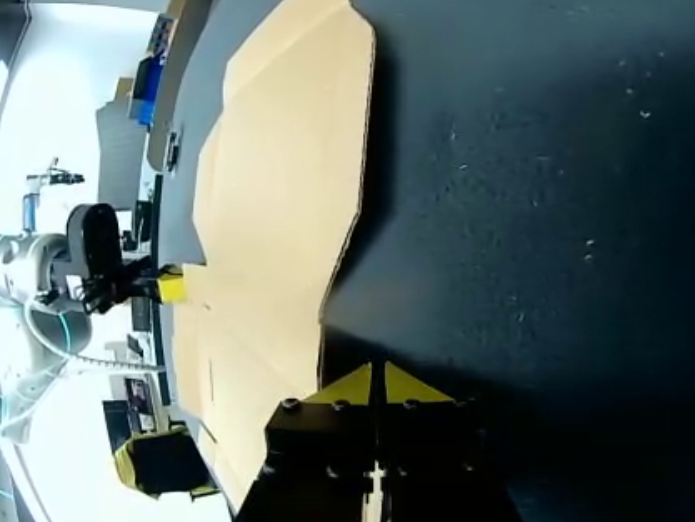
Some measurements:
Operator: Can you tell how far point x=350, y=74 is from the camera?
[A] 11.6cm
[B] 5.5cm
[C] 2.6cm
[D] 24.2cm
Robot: [A] 11.6cm
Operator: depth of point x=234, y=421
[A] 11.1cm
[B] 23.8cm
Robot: [B] 23.8cm
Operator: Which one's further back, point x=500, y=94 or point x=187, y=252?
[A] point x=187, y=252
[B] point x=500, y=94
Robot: [A] point x=187, y=252
